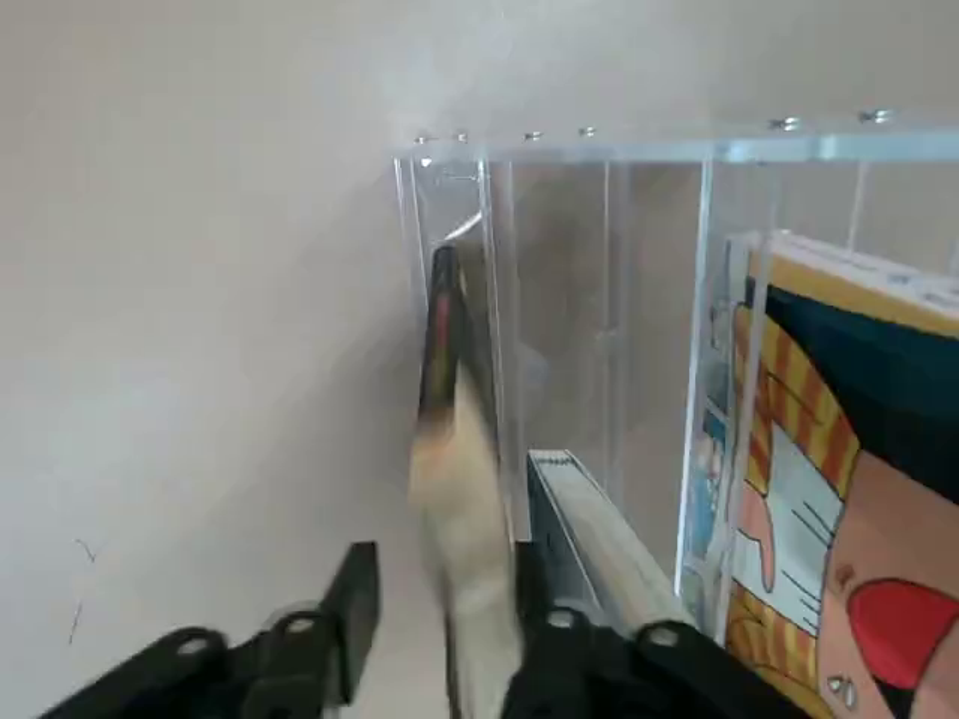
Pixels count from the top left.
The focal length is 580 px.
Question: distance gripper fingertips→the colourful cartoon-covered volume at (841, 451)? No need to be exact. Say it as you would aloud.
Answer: ten centimetres

